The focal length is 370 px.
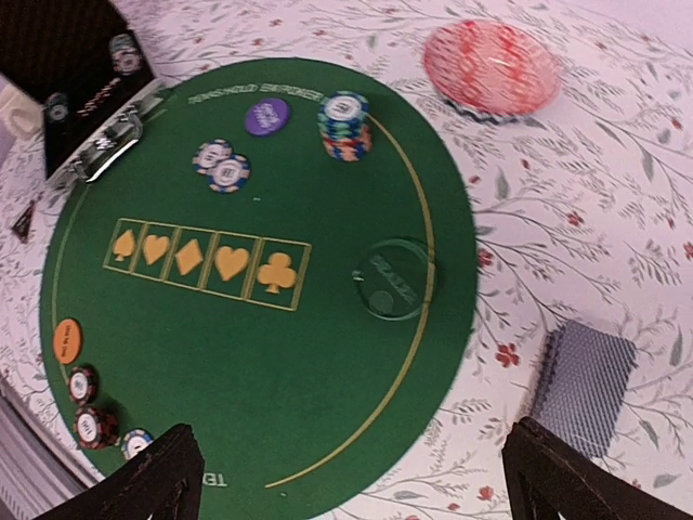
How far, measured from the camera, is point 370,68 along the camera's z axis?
34.7 centimetres

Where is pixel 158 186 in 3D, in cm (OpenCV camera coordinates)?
(-19.9, -7.4, 34.7)

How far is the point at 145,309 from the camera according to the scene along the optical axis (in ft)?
1.006

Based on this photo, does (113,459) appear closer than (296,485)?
No

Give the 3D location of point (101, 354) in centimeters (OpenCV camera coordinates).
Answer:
(-24.5, 9.6, 30.2)

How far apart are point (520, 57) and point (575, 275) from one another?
202mm

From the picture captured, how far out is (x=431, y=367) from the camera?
0.251 m

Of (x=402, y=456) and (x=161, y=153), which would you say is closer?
(x=402, y=456)

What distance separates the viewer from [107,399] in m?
0.286

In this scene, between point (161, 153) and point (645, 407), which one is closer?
point (645, 407)

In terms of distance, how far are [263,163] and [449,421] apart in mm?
270

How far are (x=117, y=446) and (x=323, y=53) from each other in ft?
1.502

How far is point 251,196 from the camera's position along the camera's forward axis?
0.321 metres

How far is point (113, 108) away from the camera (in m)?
0.363

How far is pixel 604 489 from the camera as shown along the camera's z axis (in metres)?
0.052

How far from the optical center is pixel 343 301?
0.277 m

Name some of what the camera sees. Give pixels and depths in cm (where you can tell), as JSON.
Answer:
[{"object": "clear disc", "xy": [391, 278]}, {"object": "deck", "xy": [585, 385], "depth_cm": 20.3}]

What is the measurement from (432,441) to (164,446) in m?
0.209
